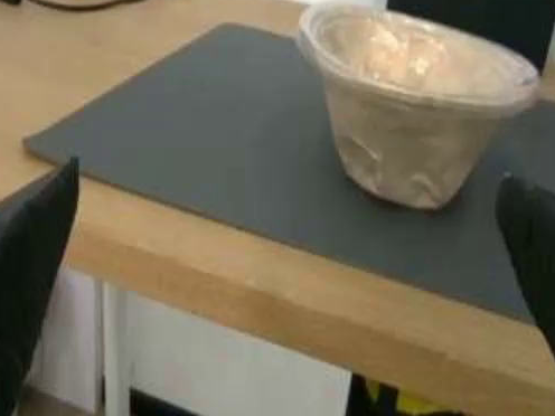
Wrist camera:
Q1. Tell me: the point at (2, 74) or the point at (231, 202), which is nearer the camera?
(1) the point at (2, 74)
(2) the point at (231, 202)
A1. 2

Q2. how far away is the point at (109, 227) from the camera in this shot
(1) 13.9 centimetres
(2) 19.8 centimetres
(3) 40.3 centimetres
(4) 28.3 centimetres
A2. 4

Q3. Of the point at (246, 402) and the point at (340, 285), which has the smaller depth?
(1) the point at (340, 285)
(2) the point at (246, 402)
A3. 1

